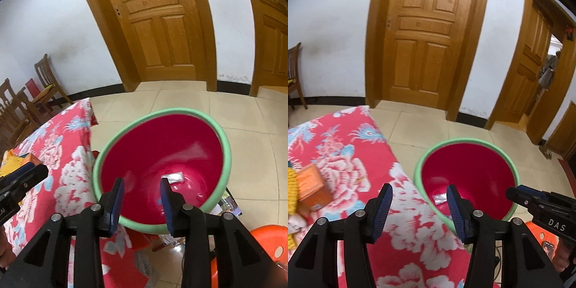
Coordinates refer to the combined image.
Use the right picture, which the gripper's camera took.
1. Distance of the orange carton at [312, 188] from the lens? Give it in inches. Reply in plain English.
Measured from the camera, the orange carton at [312, 188] is 4.6 inches away.
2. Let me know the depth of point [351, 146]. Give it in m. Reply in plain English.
Point [351, 146] has a depth from the camera of 0.238 meters.
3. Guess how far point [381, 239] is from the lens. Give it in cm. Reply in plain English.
From where the picture was taken, point [381, 239] is about 13.6 centimeters away.
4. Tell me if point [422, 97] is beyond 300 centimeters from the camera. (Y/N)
N
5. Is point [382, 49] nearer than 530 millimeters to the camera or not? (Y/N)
N
